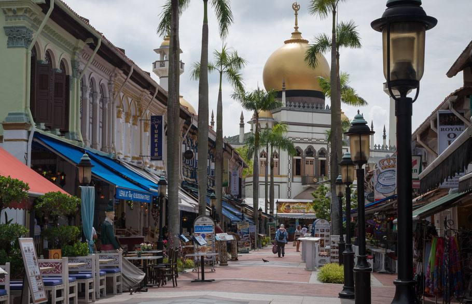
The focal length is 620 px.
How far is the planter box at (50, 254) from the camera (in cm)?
1235.9
